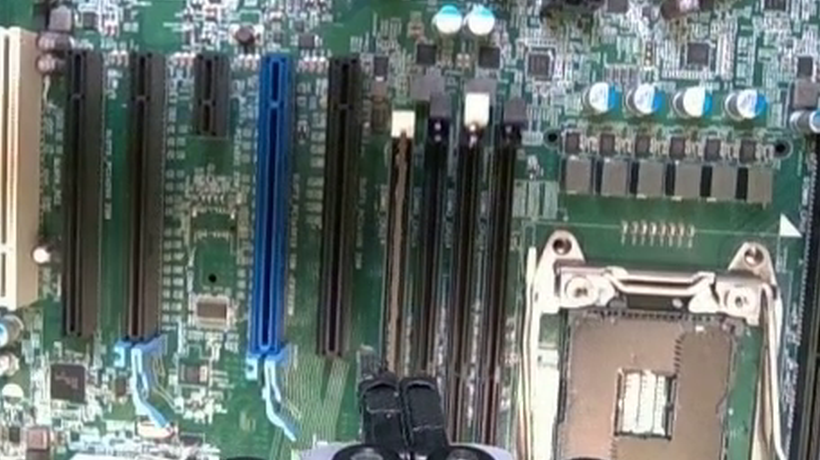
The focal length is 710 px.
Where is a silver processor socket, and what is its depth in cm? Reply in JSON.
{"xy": [650, 380], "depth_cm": 21.4}
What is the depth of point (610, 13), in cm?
20.9
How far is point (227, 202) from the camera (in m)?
0.22
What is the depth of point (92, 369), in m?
0.23
